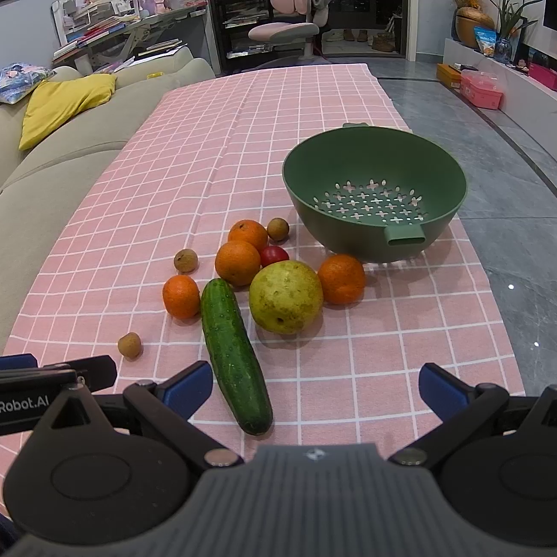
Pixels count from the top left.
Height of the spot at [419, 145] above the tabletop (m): 0.072
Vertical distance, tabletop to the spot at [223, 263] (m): 0.035
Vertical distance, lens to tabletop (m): 0.262
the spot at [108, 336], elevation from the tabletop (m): 0.000
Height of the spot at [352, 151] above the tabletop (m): 0.051
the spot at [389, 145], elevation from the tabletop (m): 0.060
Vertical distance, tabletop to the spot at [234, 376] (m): 0.035
